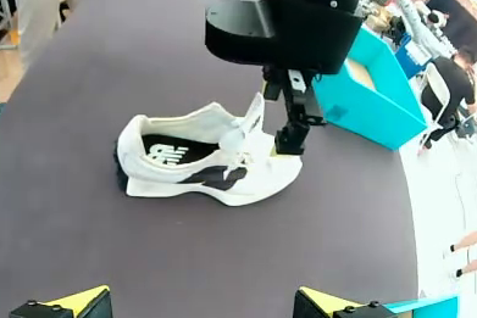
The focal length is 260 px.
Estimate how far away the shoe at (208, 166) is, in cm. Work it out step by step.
Actual size ≈ 13.0 cm
Endpoints: (199, 110), (214, 198)
Size in pixels = √((214 - 199)² + (198 - 110)²) = 89 px
Depth = focal length · actual size / size in pixels = 260 · 13.0 / 89 = 38.0 cm
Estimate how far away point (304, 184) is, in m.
0.452
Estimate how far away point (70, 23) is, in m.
0.473
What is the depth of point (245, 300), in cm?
35.8
